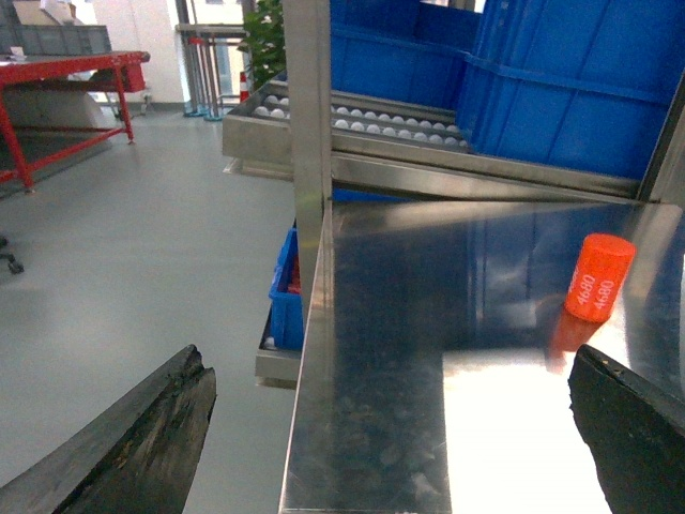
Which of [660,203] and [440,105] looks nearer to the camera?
[660,203]

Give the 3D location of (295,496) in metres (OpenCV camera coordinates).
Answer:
(-0.036, 0.153, 0.287)

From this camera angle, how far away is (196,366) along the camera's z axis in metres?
0.094

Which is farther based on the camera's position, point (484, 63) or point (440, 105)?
point (440, 105)

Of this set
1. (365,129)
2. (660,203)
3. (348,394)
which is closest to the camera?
(348,394)

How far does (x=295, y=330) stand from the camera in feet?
3.405

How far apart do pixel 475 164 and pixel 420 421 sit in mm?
564

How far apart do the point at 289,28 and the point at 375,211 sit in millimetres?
299

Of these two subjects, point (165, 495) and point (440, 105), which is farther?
point (440, 105)

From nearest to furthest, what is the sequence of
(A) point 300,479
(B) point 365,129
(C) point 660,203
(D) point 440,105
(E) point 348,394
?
(A) point 300,479 < (E) point 348,394 < (C) point 660,203 < (B) point 365,129 < (D) point 440,105

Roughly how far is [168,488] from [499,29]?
0.902 meters

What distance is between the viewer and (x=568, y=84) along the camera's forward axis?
0.746 meters

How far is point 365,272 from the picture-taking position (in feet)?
1.801

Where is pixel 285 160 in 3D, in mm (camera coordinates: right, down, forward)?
(-117, -193, 773)

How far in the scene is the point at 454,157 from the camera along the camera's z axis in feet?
2.555

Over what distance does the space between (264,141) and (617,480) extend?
2.456 ft

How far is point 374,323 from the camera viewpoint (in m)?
0.455

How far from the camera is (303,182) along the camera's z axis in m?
0.747

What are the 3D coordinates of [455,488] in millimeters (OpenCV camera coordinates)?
(72, 152, 294)

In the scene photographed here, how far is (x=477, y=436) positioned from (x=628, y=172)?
0.730 m

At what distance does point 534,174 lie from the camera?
2.592 ft

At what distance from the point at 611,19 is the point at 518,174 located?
0.279 metres

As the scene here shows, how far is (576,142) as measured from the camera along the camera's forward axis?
2.651 ft
